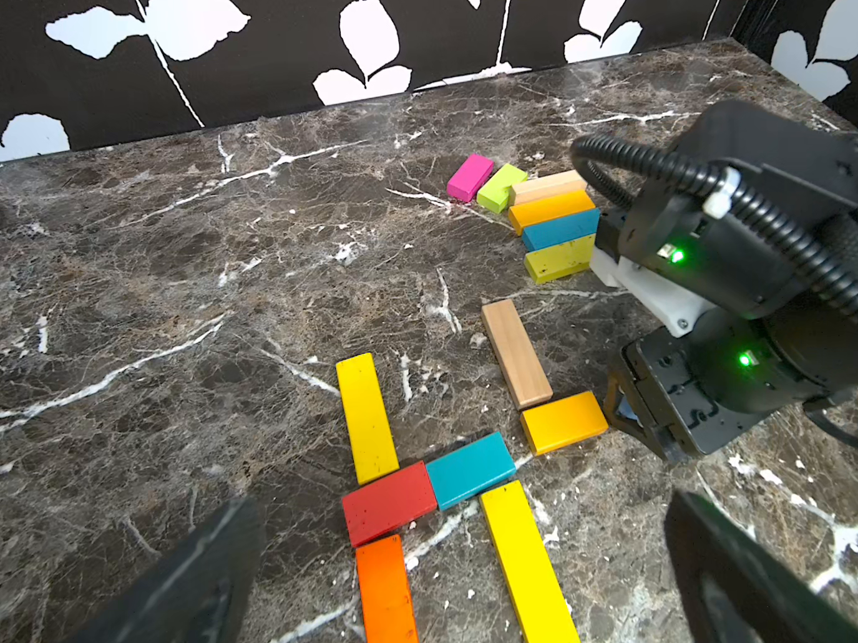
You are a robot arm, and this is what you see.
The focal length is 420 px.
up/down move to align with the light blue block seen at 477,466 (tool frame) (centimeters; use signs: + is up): -16.0
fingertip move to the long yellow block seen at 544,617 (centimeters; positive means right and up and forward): (5.3, -19.7, 7.5)
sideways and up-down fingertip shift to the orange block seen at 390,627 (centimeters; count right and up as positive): (-3.9, -19.7)
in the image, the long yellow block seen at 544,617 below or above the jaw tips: below
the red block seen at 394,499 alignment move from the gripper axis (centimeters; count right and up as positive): (-4.2, -16.7)
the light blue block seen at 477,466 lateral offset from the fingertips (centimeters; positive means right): 1.5
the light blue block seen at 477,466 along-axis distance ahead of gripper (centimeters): 14.6
